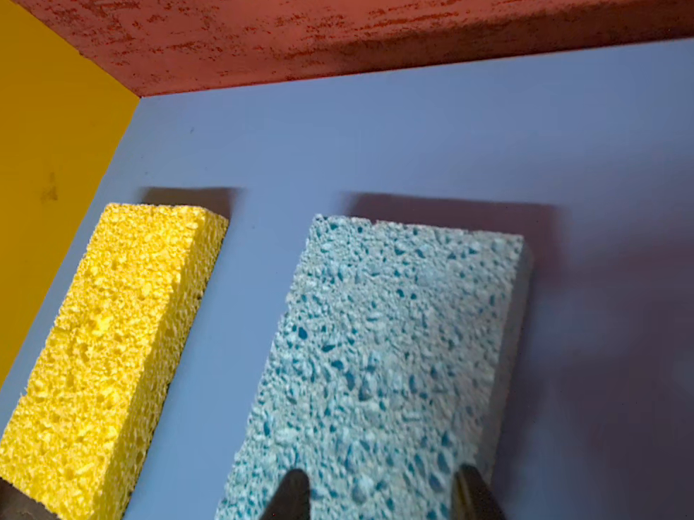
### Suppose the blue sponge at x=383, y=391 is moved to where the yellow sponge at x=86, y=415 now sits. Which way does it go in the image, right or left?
left

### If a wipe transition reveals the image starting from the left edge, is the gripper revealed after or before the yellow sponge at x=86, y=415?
after

